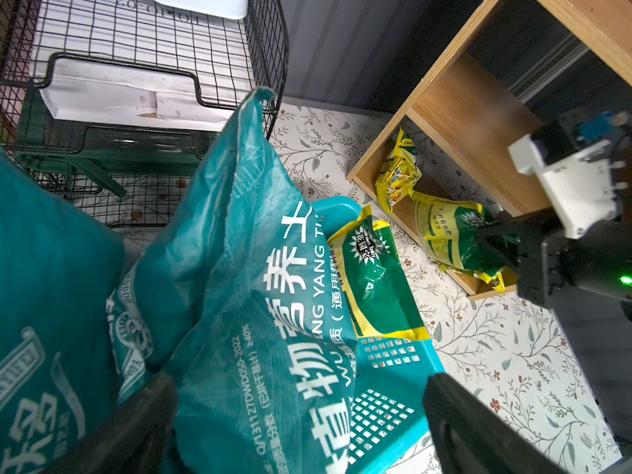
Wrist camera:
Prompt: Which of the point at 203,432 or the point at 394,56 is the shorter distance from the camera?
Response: point at 203,432

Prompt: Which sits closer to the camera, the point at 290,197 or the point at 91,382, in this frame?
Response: point at 91,382

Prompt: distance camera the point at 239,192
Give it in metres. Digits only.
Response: 0.123

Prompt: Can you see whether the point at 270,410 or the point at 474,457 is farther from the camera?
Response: point at 270,410

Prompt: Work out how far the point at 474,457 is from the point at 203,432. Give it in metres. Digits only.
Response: 0.104

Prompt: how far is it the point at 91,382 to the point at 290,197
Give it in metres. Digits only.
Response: 0.127

